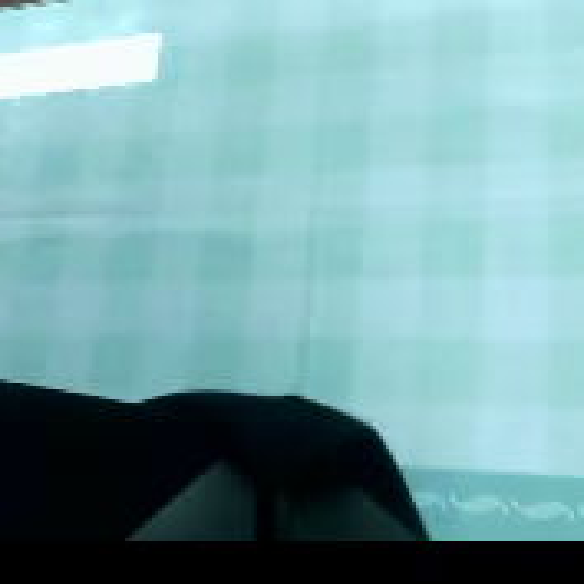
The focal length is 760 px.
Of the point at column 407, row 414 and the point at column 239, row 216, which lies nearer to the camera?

The point at column 407, row 414

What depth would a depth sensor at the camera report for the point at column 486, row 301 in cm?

47.6 centimeters

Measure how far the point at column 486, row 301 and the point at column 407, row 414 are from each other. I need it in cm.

8.6 centimeters

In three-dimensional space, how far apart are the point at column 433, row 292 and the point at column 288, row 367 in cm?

10.6 centimeters

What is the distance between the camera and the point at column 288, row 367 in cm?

50.0 centimeters

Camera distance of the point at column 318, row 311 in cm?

50.6 centimeters

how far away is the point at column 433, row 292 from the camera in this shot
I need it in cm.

48.7 centimeters

